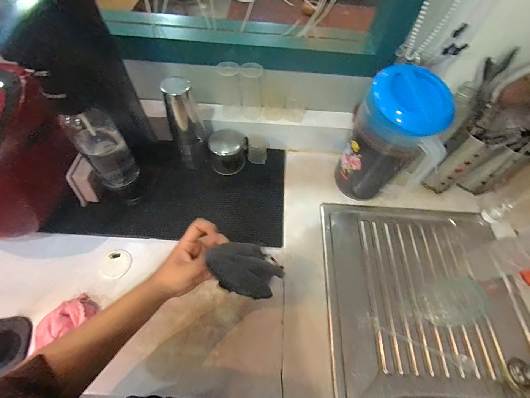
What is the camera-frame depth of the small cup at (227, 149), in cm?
67.8
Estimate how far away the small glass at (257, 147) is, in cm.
68.4
